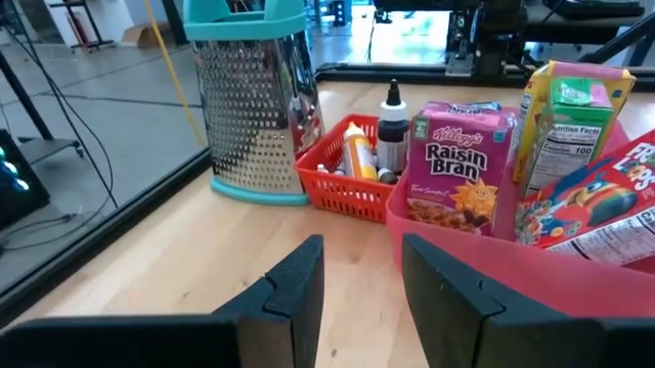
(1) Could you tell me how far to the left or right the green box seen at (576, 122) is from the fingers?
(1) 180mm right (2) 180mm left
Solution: (1) 180mm right
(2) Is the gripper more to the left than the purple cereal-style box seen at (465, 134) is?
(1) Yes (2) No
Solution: (1) Yes
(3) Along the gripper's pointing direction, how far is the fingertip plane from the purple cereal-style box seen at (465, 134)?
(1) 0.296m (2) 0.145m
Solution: (2) 0.145m
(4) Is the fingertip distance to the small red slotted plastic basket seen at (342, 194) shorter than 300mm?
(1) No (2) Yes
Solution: (2) Yes
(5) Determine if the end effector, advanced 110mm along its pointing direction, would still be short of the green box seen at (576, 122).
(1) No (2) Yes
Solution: (2) Yes
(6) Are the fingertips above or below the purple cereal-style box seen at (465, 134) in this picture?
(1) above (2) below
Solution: (2) below
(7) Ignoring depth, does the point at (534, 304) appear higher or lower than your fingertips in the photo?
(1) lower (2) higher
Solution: (1) lower
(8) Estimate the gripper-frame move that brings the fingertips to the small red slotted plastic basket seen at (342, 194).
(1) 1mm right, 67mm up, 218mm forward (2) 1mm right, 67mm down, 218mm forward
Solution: (2) 1mm right, 67mm down, 218mm forward
